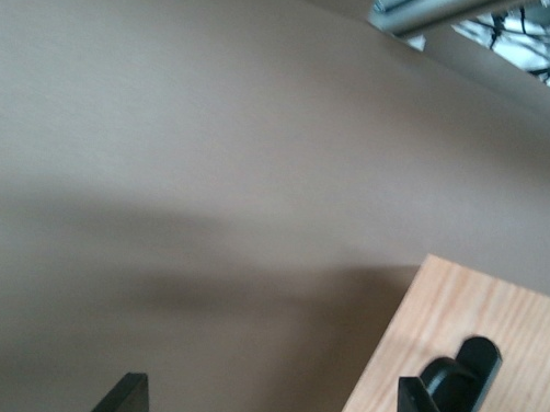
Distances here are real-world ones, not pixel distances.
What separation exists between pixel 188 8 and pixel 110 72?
0.092 meters

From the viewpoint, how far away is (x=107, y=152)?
389mm

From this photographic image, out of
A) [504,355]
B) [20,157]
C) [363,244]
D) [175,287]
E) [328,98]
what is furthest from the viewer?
[363,244]

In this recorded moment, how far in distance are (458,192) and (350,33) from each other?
25.0 centimetres

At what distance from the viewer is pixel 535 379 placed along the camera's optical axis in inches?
9.81

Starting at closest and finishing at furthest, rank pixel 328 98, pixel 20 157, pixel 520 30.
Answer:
1. pixel 20 157
2. pixel 328 98
3. pixel 520 30

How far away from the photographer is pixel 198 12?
1.311ft

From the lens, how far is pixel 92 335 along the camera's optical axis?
404 mm

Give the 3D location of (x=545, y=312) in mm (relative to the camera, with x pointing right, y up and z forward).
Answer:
(178, -70, 265)

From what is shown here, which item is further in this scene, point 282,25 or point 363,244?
point 363,244

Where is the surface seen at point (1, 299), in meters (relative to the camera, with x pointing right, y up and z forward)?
(-0.233, -0.080, 0.373)

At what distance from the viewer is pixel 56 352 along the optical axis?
15.50 inches

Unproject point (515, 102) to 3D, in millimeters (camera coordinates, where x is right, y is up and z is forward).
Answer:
(327, 141, 562)

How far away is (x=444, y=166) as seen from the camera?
1.750 ft

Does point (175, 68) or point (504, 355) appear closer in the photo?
point (504, 355)

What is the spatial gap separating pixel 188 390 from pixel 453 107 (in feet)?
1.490

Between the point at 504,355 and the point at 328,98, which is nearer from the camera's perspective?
the point at 504,355

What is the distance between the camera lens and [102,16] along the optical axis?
0.373 metres

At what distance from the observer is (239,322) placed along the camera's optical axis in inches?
18.09

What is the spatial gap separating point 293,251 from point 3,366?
28.8cm

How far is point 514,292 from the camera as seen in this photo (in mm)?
286

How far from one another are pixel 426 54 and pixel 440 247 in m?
0.243

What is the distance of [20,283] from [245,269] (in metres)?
0.204
